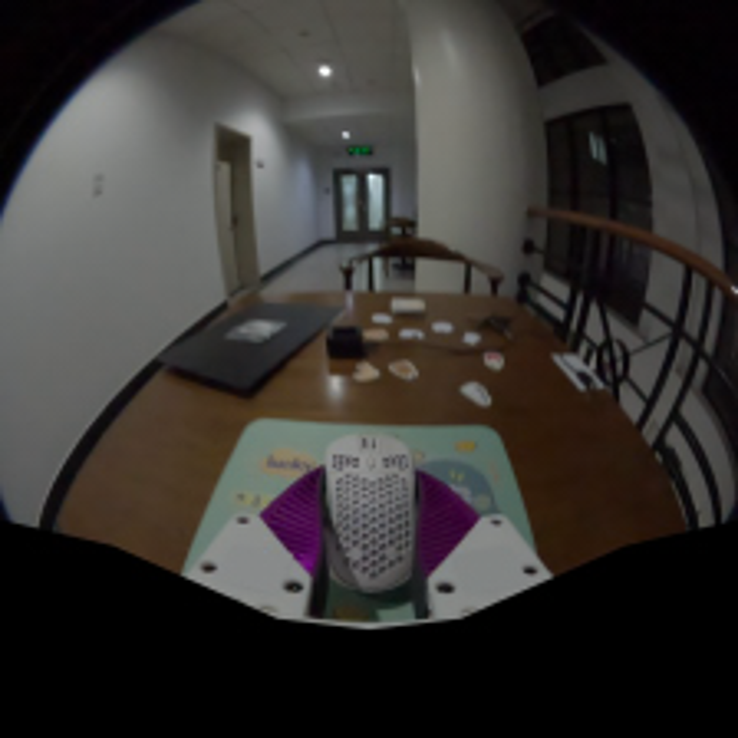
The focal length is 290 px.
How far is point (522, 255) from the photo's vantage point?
1320 millimetres

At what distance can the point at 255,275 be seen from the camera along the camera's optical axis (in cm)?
348.9

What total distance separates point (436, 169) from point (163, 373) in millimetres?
1616

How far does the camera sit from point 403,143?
15.987ft

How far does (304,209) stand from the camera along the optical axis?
203.78 inches

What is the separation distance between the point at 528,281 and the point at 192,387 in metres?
1.607

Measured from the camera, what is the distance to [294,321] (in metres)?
0.519

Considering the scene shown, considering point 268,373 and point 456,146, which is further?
point 456,146

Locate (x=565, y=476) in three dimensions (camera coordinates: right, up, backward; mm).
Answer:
(189, -104, -215)

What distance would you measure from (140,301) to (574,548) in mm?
2330

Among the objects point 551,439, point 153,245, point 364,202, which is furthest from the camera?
point 364,202

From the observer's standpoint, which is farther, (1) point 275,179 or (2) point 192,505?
(1) point 275,179

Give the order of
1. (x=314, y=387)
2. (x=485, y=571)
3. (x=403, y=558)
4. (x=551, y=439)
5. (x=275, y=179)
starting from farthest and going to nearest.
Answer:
(x=275, y=179) → (x=314, y=387) → (x=551, y=439) → (x=403, y=558) → (x=485, y=571)

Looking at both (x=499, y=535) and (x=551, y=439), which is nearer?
(x=499, y=535)

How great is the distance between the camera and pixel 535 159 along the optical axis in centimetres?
103.0

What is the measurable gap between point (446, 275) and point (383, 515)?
5.532 feet

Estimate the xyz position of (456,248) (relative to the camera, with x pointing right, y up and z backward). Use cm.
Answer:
(47.5, 65.4, -143.8)

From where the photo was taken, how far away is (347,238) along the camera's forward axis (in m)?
6.560

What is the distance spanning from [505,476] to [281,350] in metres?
0.334

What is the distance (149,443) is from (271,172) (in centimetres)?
437.8

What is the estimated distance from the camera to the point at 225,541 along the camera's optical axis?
2.93 inches

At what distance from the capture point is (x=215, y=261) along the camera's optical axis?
8.150 feet

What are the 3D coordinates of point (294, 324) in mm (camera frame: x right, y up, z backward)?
(-134, 78, -503)
